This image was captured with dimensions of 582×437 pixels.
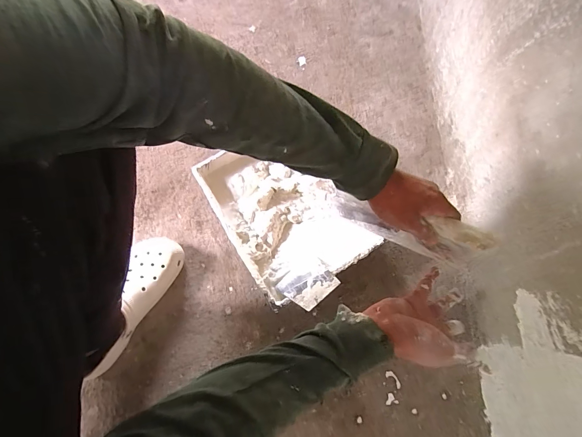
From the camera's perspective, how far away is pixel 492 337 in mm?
538

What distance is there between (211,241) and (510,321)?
21.88 inches

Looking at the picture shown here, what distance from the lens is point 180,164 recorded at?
71.6 centimetres

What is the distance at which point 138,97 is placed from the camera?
0.24 m

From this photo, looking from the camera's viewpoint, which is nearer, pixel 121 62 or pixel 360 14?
pixel 121 62

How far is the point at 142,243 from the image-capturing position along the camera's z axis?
0.62 metres

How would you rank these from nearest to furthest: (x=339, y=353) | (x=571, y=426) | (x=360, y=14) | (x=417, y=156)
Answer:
(x=339, y=353) → (x=571, y=426) → (x=417, y=156) → (x=360, y=14)

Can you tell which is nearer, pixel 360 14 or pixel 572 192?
pixel 572 192

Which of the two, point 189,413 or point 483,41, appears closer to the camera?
point 189,413

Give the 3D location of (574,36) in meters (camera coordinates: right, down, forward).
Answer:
(0.359, -0.231, 0.396)

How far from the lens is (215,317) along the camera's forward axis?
24.08 inches

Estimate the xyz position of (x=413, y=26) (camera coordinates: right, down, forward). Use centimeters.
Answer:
(33.2, -52.0, 84.5)

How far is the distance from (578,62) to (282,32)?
0.67 meters

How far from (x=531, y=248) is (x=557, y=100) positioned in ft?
0.67

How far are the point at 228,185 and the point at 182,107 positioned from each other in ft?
1.25

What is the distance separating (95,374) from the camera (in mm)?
555

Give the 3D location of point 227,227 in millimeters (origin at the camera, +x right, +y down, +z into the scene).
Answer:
(-121, 18, 597)

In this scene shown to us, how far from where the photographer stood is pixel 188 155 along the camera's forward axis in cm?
72.7

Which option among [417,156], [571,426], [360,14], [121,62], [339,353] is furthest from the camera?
[360,14]

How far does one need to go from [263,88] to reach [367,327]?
28.5 cm

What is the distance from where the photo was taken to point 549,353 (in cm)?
42.1

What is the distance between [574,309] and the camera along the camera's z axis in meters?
0.39

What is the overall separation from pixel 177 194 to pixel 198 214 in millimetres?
70
